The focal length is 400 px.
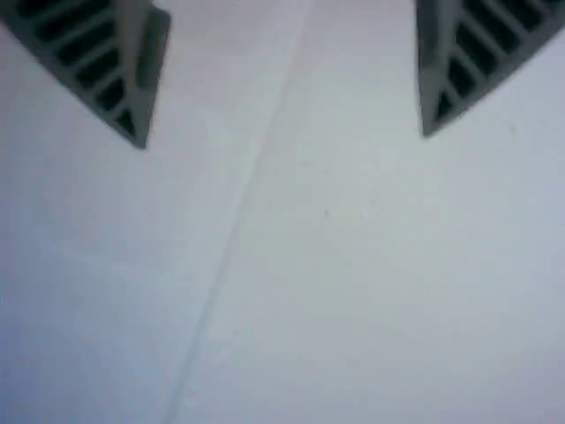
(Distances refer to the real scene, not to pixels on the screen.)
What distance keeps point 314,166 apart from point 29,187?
182 millimetres

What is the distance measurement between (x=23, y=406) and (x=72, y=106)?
0.685 ft

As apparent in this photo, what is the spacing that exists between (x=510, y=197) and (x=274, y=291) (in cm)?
15.6

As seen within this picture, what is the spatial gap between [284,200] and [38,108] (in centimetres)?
16.3

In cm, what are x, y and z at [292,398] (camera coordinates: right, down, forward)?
(1.3, 12.8, 26.8)

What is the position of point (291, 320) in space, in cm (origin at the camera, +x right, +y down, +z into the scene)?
(1.2, 7.4, 26.1)

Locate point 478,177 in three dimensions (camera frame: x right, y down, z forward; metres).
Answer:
(0.124, -0.018, 0.244)

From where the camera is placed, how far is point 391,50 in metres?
0.24

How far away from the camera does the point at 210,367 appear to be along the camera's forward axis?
0.879 ft

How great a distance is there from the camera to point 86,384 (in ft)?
0.90

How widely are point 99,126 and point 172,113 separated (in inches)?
1.84

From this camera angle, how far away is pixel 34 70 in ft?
0.81

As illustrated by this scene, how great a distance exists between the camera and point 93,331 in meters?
0.27

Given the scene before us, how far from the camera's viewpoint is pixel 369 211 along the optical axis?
249 mm

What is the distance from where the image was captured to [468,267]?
0.825ft

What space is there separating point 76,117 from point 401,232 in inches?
8.42

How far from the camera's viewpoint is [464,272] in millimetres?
252

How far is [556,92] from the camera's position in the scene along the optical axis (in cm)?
23.7
